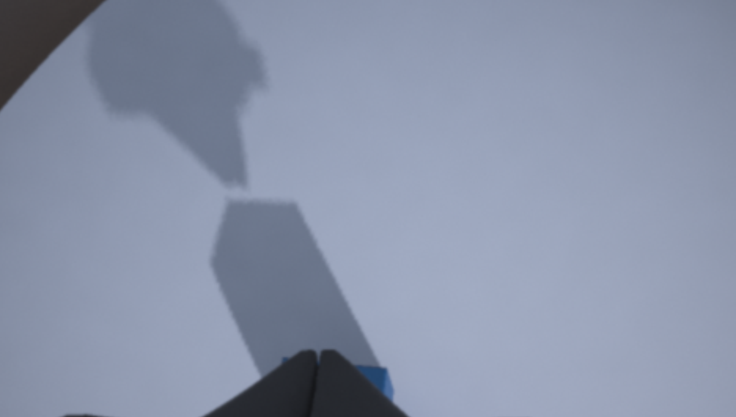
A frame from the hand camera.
Of the spot at <365, 117> and the spot at <180, 345>, the lower depth value goes to the spot at <180, 345>.
Of the two, the spot at <162, 35> and the spot at <675, 150>, the farther is the spot at <162, 35>.
The spot at <540, 353> appears at a camera distance of 20.3 cm.
